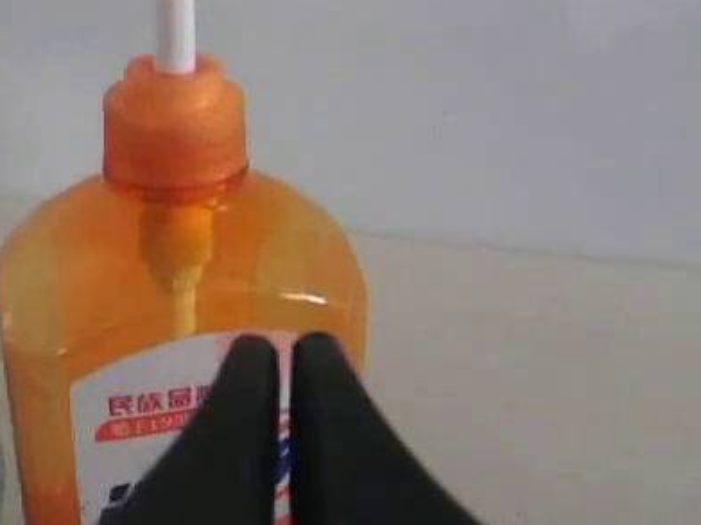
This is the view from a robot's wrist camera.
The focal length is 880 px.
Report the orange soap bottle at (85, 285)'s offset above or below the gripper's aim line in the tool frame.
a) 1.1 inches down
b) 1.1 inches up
a
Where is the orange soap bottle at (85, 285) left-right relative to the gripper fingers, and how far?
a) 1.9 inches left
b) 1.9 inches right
a
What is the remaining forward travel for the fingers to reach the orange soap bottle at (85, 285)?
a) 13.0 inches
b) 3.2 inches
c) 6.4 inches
b
